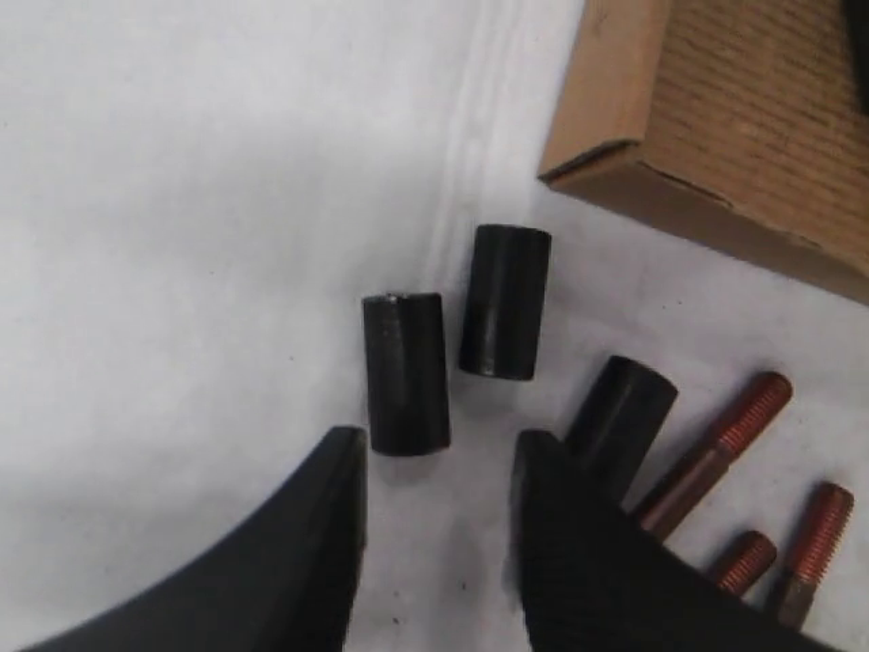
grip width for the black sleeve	0.017 m
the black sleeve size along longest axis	0.034 m
